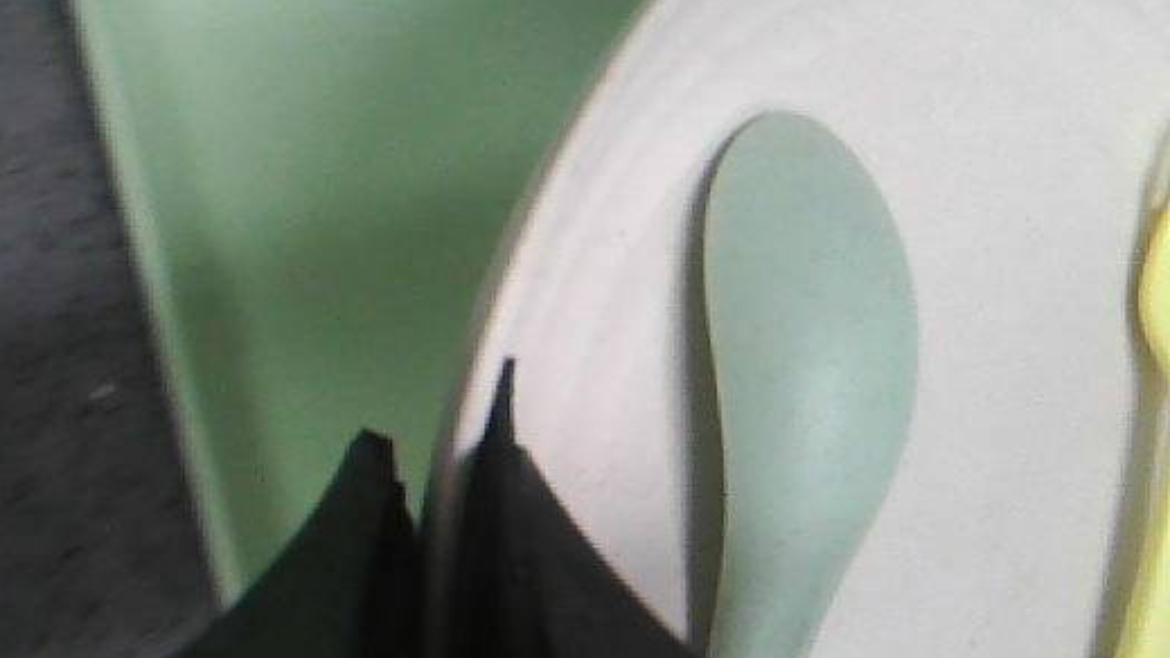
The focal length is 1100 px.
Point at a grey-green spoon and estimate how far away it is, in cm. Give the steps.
Pixel: (805, 269)
Endpoints: (807, 119), (816, 631)
Apparent span = √((816 - 807)² + (631 - 119)²) = 512 px
True span ≈ 8.0 cm
Depth = focal length × true span / apparent span = 1100 × 8.0 / 512 = 17.2 cm
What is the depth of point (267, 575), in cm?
9.0
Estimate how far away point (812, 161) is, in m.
0.168
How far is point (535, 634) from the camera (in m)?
0.081
